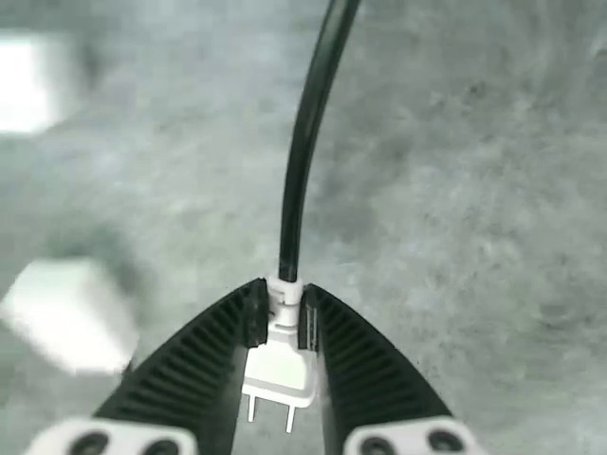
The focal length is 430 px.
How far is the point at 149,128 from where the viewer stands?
153 millimetres

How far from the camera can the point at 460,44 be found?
130 millimetres

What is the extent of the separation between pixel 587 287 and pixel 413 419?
138 millimetres

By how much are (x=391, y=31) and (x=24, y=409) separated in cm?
26.1

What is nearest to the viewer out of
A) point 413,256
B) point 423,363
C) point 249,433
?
point 413,256

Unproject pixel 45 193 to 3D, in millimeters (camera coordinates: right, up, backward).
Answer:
(-102, 12, -174)

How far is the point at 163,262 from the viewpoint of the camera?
0.185 meters

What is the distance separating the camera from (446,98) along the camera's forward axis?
13.8 cm

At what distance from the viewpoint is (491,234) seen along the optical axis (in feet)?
0.542

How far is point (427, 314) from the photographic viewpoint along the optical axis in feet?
0.614

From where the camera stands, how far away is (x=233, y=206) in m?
0.166

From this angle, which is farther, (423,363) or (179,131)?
(423,363)

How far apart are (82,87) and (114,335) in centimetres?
10.4

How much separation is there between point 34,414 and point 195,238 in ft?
0.510

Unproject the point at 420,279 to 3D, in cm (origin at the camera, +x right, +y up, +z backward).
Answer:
(5.0, -2.3, -17.7)

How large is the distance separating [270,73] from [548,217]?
0.373 ft

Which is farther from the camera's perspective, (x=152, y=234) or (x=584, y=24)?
(x=152, y=234)

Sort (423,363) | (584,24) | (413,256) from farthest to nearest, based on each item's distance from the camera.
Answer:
(423,363), (413,256), (584,24)

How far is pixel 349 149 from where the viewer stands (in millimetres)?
149

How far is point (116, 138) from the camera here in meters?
0.158

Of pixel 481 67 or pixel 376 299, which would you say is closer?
pixel 481 67

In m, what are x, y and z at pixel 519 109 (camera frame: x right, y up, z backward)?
(0.071, 0.037, -0.140)
